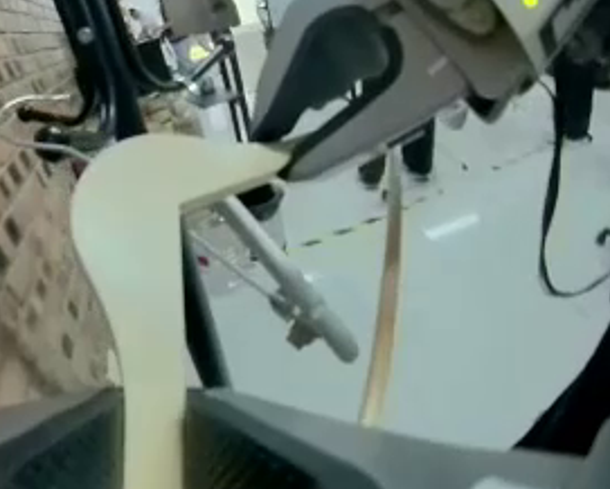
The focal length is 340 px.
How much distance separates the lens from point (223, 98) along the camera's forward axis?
1.671 metres

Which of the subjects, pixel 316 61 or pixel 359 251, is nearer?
pixel 316 61

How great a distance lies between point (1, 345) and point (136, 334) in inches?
14.19

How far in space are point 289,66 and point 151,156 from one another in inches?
3.59

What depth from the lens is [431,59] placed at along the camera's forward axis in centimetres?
15.5

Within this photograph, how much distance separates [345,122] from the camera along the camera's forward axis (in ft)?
0.554

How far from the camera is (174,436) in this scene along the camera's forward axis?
106mm

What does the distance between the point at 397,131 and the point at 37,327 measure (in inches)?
20.53

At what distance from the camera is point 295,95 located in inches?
7.41

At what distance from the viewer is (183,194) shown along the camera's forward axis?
0.141m

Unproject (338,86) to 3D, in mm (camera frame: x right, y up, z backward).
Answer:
(25, 94, -209)

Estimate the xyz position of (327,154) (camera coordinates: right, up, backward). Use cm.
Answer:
(1.2, 4.4, -17.3)

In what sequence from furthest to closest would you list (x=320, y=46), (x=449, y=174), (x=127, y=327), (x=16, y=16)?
(x=449, y=174)
(x=16, y=16)
(x=320, y=46)
(x=127, y=327)

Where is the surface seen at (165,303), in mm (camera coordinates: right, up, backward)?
(-50, -23, -119)

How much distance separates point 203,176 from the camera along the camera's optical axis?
0.493 feet

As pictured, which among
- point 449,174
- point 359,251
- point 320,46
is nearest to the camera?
point 320,46

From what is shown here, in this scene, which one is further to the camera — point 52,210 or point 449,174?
point 449,174

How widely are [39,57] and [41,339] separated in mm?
802

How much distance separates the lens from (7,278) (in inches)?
13.48

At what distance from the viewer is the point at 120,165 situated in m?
0.128

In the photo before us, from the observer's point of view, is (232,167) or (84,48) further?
(84,48)

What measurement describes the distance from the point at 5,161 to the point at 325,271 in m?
1.360

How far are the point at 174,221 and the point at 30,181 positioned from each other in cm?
57.4
